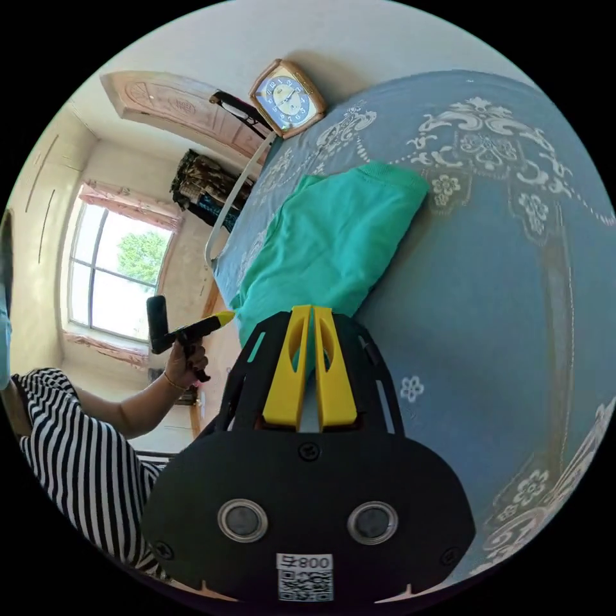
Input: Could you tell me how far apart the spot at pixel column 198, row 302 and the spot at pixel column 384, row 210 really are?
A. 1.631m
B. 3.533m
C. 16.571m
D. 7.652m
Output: B
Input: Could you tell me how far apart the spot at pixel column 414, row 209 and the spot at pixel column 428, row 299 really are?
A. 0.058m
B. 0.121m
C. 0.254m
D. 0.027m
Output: B
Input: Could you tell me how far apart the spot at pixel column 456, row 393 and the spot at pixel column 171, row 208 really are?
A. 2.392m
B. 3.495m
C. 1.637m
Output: B
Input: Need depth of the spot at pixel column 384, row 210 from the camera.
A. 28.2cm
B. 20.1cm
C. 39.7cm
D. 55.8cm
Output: B
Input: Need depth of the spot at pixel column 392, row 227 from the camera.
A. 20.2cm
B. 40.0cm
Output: A
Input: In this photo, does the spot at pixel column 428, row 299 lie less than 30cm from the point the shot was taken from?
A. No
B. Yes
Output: B
